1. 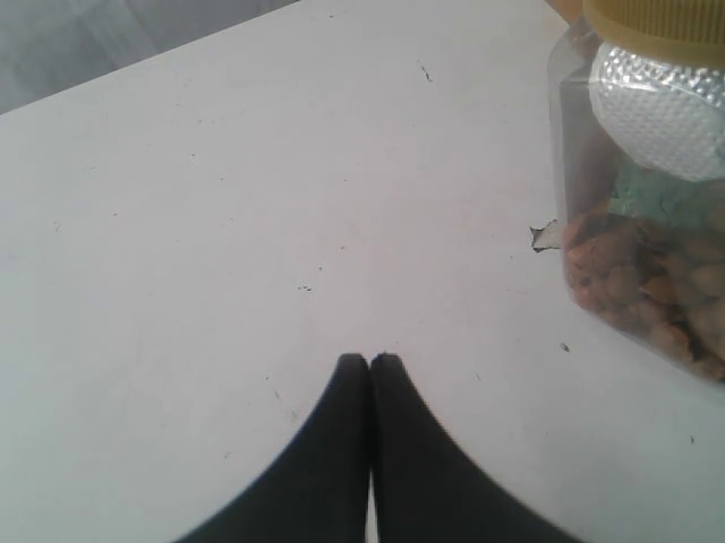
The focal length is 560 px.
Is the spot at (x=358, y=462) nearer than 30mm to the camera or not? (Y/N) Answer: N
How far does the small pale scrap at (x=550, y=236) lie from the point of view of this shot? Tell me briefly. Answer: The small pale scrap at (x=550, y=236) sits about 302mm away.
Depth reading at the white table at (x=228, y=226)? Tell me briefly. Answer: Maybe 393mm.
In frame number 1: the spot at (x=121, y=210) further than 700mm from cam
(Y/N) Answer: N
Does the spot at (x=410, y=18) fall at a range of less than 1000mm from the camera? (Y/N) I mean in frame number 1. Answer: Y
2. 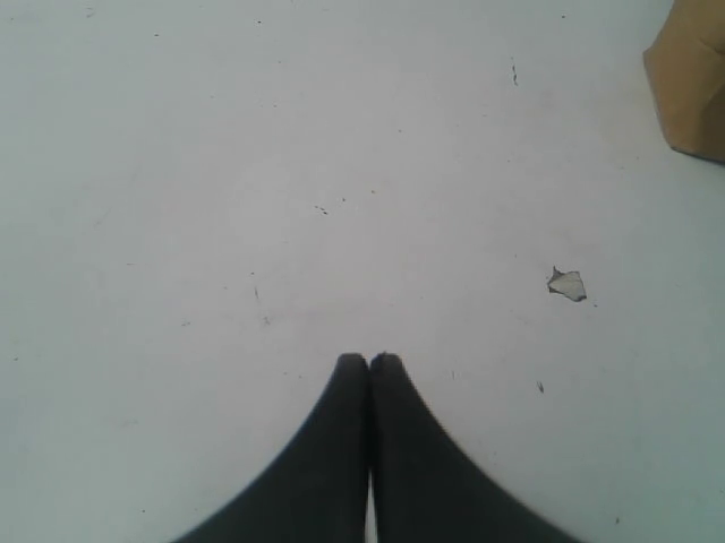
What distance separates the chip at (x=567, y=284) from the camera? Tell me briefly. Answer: The camera is 298mm from the chip at (x=567, y=284).
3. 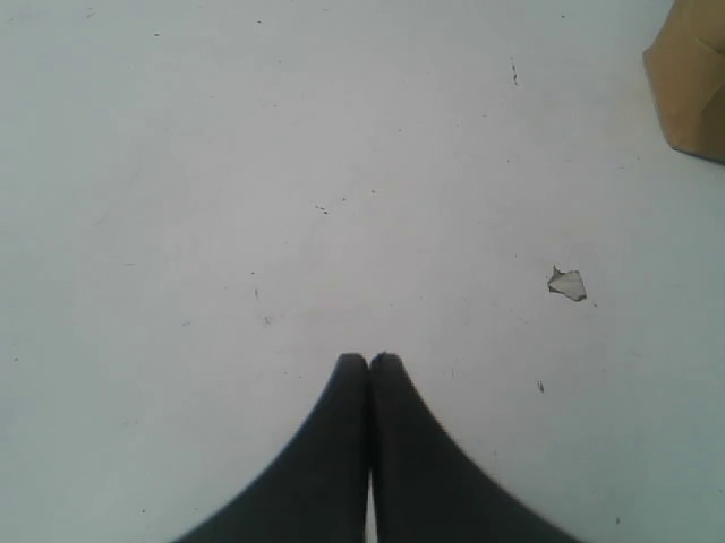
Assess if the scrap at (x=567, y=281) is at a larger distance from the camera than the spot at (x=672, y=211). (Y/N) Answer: N
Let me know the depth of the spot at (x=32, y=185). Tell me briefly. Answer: Around 290mm.
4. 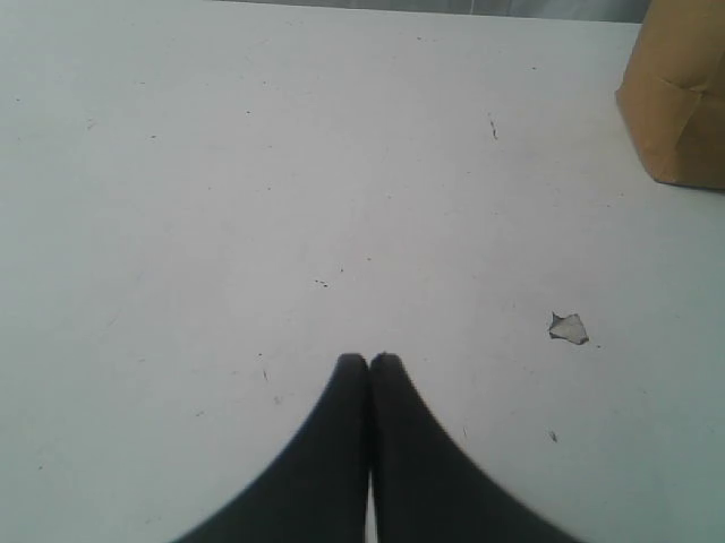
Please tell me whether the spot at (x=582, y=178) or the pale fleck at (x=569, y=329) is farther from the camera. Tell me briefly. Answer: The spot at (x=582, y=178) is further away.
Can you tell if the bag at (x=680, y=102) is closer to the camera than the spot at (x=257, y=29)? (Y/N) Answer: Y
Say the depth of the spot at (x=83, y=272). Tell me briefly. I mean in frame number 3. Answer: About 257mm.
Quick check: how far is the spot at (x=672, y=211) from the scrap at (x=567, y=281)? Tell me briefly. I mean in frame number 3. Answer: Close to 109mm.
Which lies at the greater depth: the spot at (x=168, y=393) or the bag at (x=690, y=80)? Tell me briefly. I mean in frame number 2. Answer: My answer is the bag at (x=690, y=80).
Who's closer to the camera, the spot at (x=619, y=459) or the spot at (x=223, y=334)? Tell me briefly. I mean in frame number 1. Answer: The spot at (x=619, y=459) sits closer.
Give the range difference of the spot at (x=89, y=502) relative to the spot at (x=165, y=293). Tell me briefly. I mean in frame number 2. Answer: My estimate is -62mm.
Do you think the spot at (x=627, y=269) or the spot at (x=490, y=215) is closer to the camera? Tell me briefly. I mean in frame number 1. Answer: The spot at (x=627, y=269) is nearer.
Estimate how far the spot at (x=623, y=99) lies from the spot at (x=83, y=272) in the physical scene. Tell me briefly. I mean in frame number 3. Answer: I get 393mm.
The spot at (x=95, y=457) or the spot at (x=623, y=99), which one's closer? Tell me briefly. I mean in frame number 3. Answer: The spot at (x=95, y=457) is closer.
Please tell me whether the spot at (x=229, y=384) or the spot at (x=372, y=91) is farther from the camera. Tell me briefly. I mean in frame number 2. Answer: The farther one is the spot at (x=372, y=91).
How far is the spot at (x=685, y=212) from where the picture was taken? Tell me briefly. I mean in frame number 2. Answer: Somewhere near 352mm.
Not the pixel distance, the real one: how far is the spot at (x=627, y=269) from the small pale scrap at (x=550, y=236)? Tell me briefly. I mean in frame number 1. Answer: roughly 83mm
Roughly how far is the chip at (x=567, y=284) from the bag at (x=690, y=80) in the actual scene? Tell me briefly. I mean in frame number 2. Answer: About 194mm.
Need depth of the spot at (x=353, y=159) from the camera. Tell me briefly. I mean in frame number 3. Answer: 341mm or so.
